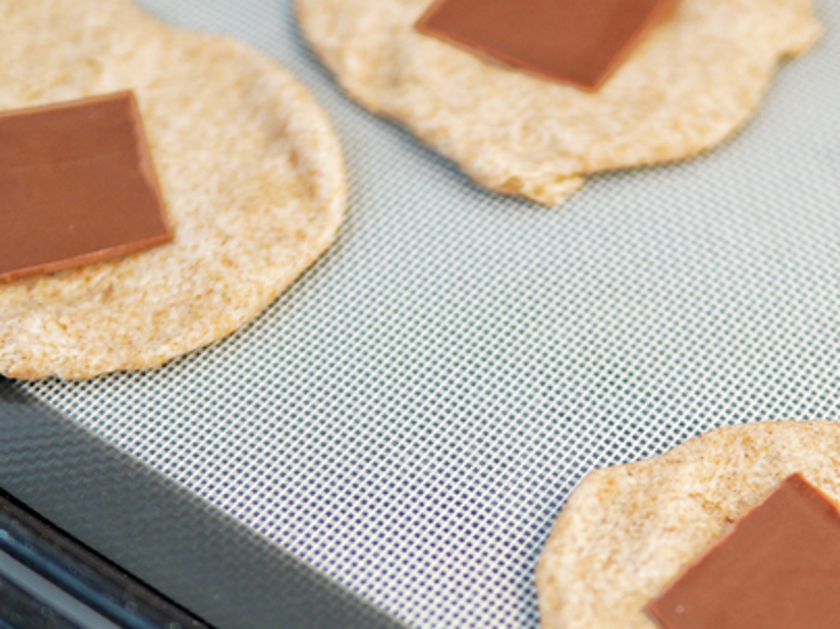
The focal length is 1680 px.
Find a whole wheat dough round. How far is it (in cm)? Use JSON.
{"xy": [534, 108], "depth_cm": 33.6}
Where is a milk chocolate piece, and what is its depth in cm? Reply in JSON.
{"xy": [814, 621], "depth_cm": 27.2}
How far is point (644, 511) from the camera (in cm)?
29.0
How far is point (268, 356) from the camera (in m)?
0.313
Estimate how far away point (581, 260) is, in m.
0.327
